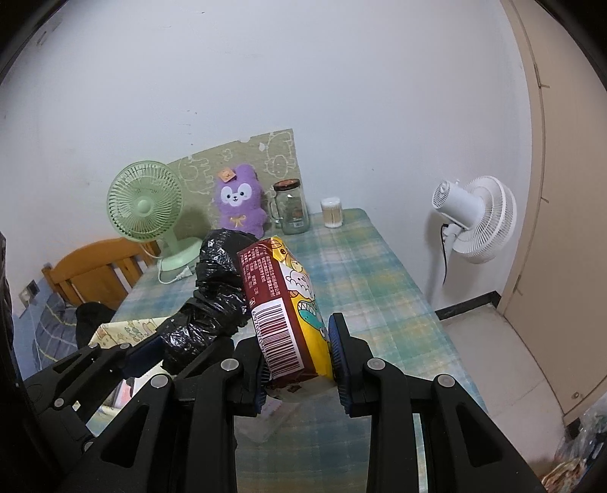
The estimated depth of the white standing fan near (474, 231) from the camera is 0.559 m.
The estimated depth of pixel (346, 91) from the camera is 0.539 m.
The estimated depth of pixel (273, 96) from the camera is 0.541 m.
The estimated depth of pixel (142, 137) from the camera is 0.548 m.
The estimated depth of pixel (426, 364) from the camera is 0.256 m.
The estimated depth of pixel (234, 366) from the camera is 0.077 m.
